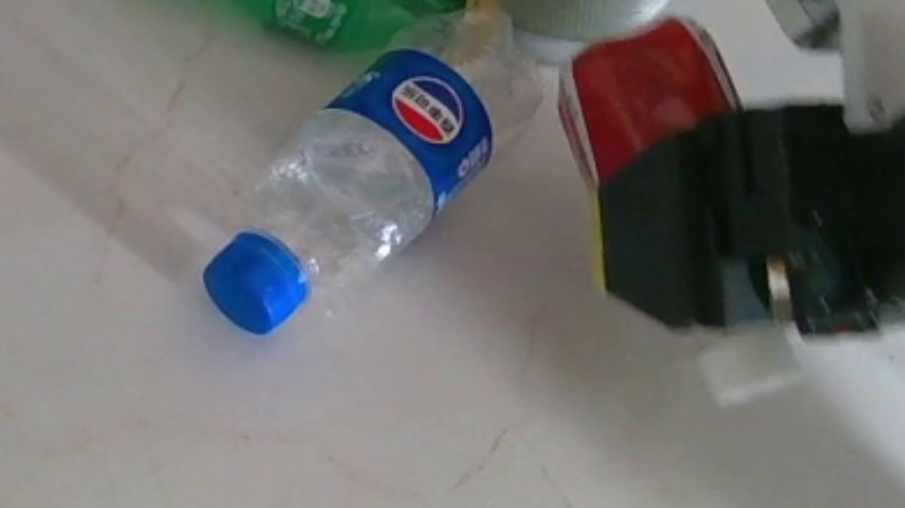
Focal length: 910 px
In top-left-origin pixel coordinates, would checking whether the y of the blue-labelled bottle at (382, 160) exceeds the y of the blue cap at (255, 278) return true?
no
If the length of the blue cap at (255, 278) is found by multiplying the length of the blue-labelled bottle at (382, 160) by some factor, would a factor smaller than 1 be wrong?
no
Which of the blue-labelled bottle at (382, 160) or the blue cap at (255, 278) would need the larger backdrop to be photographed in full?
the blue-labelled bottle
